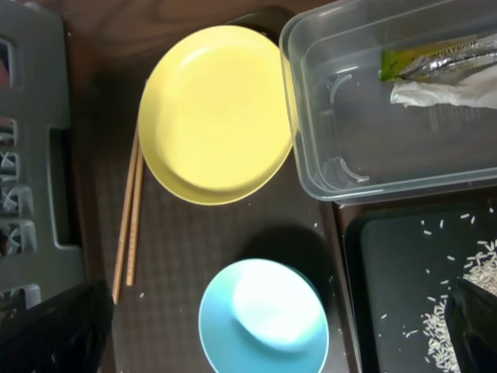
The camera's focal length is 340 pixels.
Operator: Which side would I find the light-blue bowl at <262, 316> on relative to my fingers, left or right?
Robot: Left!
Operator: The light-blue bowl is how far from the camera?
Robot: The depth is 33.5cm.
Operator: How far are the tips of the gripper jaws from the wooden chopstick at <135, 144>?
Robot: 35.6cm from the fingertips.
